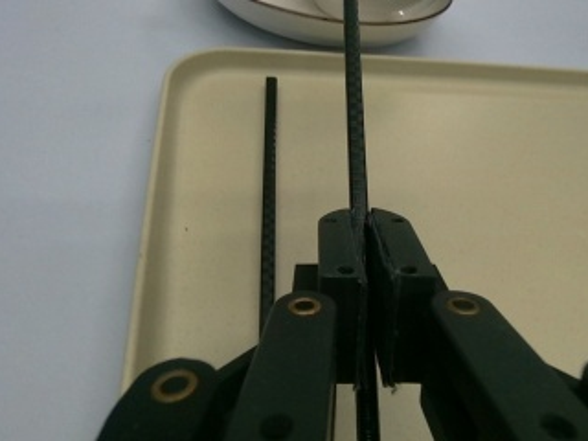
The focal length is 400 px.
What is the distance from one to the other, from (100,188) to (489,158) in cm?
18.7

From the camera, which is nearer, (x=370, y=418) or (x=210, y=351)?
(x=370, y=418)

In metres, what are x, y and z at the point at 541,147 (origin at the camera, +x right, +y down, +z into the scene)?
(0.140, -0.041, 0.215)

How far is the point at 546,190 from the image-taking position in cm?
19.4

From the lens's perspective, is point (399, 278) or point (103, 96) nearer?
point (399, 278)

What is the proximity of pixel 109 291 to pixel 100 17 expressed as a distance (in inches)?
7.75

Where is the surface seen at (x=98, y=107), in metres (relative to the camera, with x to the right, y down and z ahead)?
(-0.094, -0.055, 0.199)

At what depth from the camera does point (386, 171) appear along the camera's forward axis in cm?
18.9

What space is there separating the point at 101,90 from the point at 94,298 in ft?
0.391

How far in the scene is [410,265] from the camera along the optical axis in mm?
75

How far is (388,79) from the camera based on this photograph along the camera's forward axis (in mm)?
237

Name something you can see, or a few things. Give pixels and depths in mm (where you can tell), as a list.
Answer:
- tray (528,184): 195 mm
- held chopstick (353,118)

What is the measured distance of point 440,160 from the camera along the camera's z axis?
0.650 ft

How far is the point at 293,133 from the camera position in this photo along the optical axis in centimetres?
19.8

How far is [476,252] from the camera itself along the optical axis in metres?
0.164

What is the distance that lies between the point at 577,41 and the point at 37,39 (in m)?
0.398

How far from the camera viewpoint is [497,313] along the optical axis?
65mm

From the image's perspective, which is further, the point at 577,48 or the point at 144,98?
the point at 577,48
